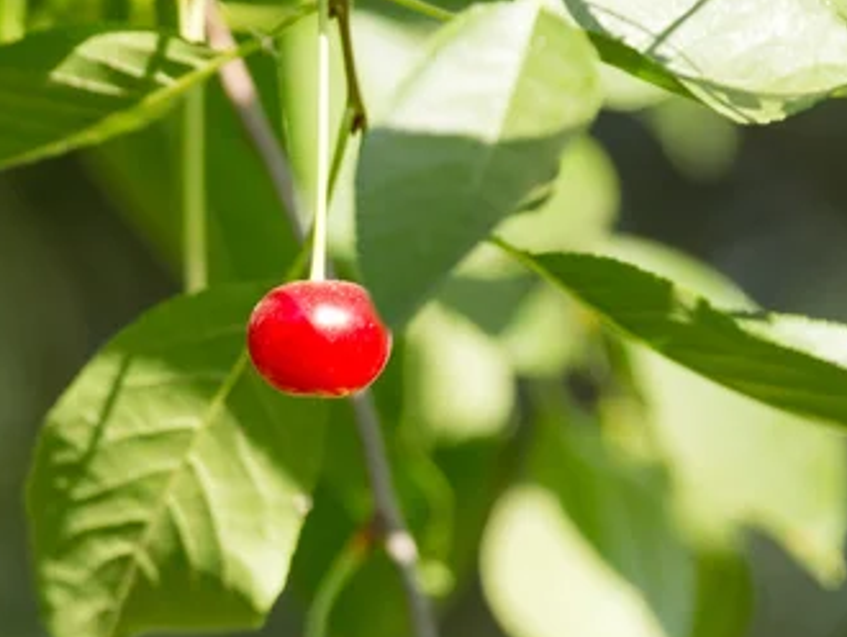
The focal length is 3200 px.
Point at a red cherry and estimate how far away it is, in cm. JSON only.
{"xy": [319, 337], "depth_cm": 33.0}
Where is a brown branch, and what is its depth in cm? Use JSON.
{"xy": [365, 409], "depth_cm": 40.7}
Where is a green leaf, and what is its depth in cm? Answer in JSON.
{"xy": [170, 481], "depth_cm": 37.2}
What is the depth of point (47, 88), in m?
0.355
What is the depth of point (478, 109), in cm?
30.1
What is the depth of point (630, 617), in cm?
48.3
